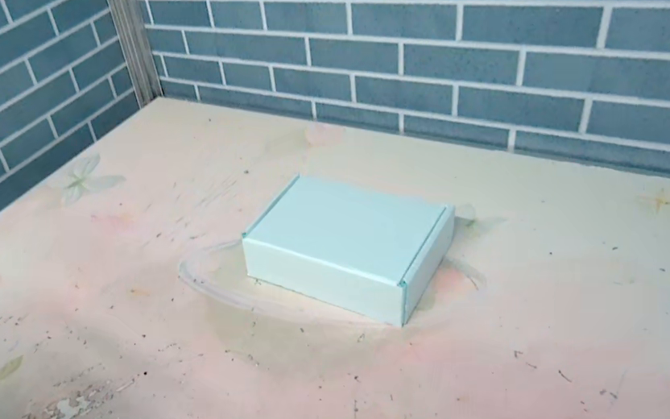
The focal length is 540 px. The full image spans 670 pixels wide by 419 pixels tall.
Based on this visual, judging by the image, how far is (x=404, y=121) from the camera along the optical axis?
72.0 cm

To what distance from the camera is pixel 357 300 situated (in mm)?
459

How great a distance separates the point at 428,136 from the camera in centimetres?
71.6

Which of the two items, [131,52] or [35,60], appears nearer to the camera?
[35,60]

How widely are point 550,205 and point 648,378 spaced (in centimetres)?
18.3

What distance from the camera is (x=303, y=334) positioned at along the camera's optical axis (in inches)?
17.77

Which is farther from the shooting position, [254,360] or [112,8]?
[112,8]

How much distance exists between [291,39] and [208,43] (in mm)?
150

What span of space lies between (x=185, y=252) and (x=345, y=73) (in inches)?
12.30

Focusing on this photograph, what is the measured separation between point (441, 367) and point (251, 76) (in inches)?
20.26

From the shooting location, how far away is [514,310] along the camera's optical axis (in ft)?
1.516

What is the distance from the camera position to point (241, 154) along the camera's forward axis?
0.684m

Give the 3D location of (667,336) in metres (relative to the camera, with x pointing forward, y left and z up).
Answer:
(0.438, -0.221, -0.084)

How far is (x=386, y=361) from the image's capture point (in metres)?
0.427

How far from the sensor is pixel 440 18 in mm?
633

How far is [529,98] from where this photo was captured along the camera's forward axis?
63.8 cm

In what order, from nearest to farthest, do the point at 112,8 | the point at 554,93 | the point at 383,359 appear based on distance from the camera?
the point at 383,359 < the point at 554,93 < the point at 112,8

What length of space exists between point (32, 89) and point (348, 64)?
1.448 ft

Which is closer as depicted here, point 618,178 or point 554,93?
point 618,178

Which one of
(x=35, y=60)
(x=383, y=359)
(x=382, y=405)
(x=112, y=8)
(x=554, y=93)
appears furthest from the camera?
(x=112, y=8)

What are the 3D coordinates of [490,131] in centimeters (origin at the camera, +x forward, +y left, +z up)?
(67.7, -16.3, 7.8)

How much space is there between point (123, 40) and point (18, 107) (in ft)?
0.694

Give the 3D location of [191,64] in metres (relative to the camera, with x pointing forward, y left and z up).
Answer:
(0.844, 0.227, 0.212)
